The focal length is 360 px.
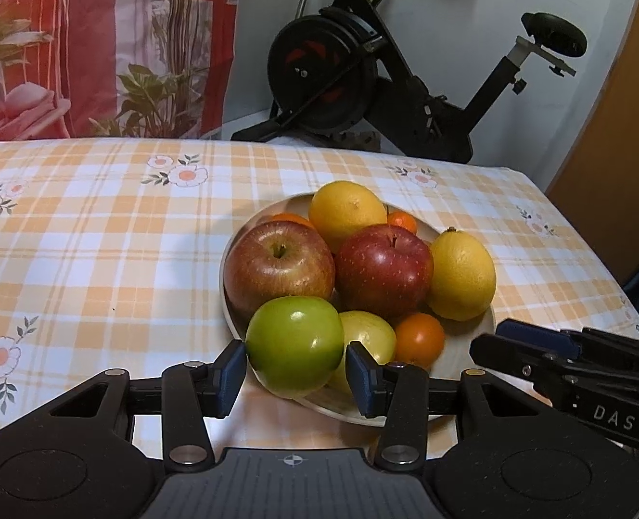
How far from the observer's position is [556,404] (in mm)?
129

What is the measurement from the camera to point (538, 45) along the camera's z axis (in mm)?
765

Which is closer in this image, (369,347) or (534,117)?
(369,347)

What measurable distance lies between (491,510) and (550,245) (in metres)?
0.446

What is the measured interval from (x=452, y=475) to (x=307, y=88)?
1385 millimetres

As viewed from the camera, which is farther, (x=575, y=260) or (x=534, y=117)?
(x=534, y=117)

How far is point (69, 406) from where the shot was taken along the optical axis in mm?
69

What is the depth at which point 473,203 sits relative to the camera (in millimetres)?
411

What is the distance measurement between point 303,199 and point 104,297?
0.557 feet

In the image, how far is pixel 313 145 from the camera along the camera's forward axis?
142.5 cm

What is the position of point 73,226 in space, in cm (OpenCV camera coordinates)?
(-20.1, -2.8, 24.5)

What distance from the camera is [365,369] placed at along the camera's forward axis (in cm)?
11.8

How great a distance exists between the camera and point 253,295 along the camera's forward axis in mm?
185

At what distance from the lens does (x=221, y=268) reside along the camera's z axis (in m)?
0.216

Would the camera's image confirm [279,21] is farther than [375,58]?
Yes

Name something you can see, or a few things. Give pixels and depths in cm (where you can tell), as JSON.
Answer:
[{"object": "green apple", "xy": [295, 345], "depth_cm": 13.9}, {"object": "red apple", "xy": [383, 265], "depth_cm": 20.7}, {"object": "small yellow-green fruit", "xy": [371, 335]}, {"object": "big red-yellow apple", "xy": [278, 265], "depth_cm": 18.8}, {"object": "checked tablecloth", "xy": [85, 251], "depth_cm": 23.2}, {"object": "plate", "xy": [465, 354]}]

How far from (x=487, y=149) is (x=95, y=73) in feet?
4.368

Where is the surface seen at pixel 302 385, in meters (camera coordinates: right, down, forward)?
(-0.007, 0.052, 0.143)
